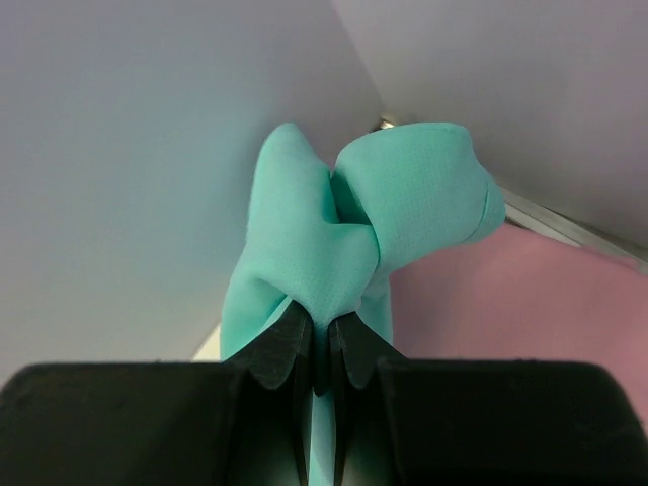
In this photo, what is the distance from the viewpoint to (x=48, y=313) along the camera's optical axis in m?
0.248

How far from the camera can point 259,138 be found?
0.292m

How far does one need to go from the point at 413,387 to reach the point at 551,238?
288 millimetres

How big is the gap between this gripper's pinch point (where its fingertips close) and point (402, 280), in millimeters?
154

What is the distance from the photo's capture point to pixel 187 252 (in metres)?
0.306

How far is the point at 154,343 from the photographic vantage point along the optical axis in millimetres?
339

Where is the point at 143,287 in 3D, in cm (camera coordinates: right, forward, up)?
(-13.2, 29.4, -3.4)

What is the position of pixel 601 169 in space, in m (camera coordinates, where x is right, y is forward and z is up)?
(0.160, 0.225, 0.041)

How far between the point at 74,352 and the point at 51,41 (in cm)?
20.9

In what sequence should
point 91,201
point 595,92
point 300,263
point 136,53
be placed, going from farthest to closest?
1. point 91,201
2. point 136,53
3. point 595,92
4. point 300,263

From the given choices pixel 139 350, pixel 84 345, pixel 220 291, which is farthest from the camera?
pixel 220 291

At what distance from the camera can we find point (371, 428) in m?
0.040

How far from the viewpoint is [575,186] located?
0.257m

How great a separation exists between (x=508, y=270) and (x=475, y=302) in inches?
1.26

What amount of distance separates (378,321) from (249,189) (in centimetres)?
20.6

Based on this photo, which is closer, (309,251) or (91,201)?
(309,251)

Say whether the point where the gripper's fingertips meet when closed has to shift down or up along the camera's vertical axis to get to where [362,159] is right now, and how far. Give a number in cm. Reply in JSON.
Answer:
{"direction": "up", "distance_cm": 4.2}

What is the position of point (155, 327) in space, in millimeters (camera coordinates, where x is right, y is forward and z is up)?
(-138, 328, -71)

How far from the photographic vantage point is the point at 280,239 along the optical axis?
0.114 metres

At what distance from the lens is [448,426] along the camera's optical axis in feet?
0.097

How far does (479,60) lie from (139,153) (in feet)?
0.648

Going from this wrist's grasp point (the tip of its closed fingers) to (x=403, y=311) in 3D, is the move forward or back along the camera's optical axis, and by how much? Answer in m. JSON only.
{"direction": "forward", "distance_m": 0.132}

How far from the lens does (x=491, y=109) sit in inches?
9.71

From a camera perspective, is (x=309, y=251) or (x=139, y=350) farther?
(x=139, y=350)

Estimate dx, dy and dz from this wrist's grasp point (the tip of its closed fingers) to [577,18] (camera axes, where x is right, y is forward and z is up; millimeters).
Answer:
(102, 3, 105)

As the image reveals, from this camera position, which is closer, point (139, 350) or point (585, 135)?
point (585, 135)

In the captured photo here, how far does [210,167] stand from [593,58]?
0.221 meters
